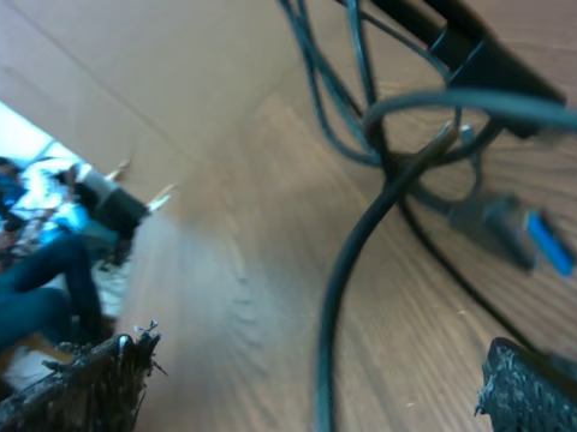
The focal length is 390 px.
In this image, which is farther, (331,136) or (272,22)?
(272,22)

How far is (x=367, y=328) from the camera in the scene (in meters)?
0.29

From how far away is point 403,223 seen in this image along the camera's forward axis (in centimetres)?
32.5

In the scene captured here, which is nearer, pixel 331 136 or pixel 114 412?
pixel 114 412

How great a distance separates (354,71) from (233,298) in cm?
38.1

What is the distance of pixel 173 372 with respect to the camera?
438 mm

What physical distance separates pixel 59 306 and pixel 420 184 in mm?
1592

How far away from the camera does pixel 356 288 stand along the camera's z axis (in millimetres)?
321

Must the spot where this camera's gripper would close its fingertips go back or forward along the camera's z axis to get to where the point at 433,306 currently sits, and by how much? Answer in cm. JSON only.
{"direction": "forward", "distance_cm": 16.6}

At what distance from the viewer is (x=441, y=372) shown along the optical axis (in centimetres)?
23.0

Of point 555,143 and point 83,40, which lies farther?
point 83,40

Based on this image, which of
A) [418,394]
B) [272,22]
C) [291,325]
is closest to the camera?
[418,394]

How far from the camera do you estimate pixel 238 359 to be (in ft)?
1.23

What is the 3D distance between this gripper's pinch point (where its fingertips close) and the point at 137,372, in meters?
0.04

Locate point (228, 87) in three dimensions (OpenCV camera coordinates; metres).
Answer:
(-0.119, -0.263, 0.804)

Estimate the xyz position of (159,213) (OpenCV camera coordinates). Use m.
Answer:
(-0.267, -0.006, 0.838)

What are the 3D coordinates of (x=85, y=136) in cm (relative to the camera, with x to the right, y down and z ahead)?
(-37.9, -15.1, 76.2)

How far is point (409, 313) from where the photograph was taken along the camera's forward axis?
0.27m

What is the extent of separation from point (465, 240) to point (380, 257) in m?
0.07

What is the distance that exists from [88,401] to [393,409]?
21.2cm

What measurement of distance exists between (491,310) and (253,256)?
0.951 feet

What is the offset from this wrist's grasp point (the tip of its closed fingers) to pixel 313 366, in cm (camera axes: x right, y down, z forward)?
(1.2, 8.4, 21.0)

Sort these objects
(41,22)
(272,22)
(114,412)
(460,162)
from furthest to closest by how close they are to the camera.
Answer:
(272,22) > (41,22) > (460,162) > (114,412)

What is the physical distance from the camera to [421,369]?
241mm

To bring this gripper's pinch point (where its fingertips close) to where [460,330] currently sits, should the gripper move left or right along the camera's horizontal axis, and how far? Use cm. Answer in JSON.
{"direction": "right", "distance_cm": 10.1}

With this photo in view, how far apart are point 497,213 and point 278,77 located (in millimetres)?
649

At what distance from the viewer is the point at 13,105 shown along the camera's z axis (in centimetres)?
71.0
